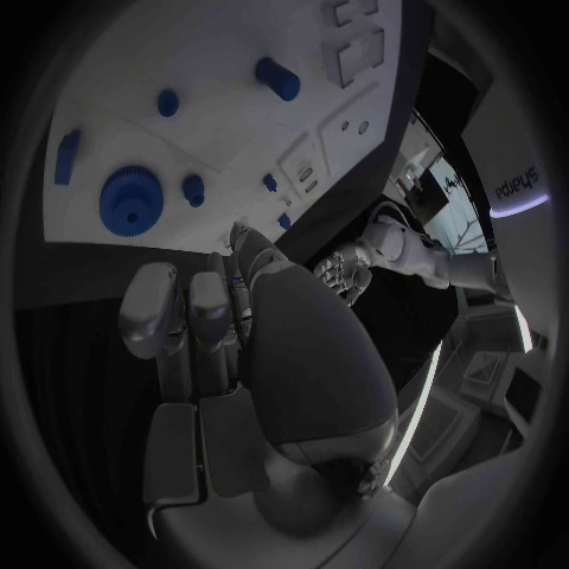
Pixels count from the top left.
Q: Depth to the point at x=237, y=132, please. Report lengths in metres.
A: The range from the camera to the point at x=237, y=132 is 0.115 meters.
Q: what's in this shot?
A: A fisheye wrist view of a grey robot hand reaching toward a white table with a blue gear, blue pegs and some pale fixtures, with another robot hand and arm off to the right.
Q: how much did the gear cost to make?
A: Can't tell the gear's cost from a photo.
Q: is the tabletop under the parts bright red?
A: No, it's white or light grey.
